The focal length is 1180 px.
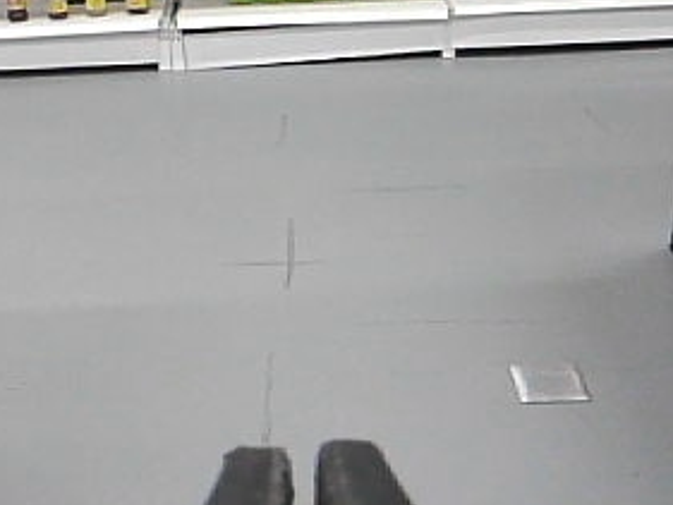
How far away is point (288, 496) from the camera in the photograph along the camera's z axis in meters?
0.12

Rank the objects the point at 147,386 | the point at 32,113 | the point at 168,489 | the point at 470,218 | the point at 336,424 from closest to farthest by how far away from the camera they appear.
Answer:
the point at 168,489 < the point at 336,424 < the point at 147,386 < the point at 470,218 < the point at 32,113

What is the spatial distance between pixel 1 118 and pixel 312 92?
94.3 cm

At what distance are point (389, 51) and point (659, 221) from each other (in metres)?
1.54

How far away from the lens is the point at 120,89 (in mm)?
3758

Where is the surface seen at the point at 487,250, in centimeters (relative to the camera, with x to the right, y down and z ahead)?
(31.9, -0.4, 253.1)

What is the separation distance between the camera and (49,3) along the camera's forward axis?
395.3cm

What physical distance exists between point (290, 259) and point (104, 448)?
0.76 meters

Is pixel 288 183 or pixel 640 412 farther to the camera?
pixel 288 183

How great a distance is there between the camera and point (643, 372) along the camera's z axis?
2.04m

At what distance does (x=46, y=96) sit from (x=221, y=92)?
555 millimetres

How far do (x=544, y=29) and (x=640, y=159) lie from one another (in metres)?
1.07

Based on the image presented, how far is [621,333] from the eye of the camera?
216.6cm

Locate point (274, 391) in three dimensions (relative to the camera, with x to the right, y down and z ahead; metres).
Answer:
(-0.107, 0.238, 2.019)

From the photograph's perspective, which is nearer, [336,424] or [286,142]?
[336,424]

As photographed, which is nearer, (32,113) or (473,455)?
(473,455)

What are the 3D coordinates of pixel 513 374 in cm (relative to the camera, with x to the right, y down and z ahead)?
(30.2, 21.0, 204.6)

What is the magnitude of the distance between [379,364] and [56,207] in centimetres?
111.0

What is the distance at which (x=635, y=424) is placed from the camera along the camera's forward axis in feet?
6.20

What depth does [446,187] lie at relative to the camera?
2.88 metres

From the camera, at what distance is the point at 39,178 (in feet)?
9.92

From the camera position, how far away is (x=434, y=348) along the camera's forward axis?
2.14m

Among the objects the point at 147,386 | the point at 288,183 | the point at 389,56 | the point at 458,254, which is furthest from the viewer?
the point at 389,56
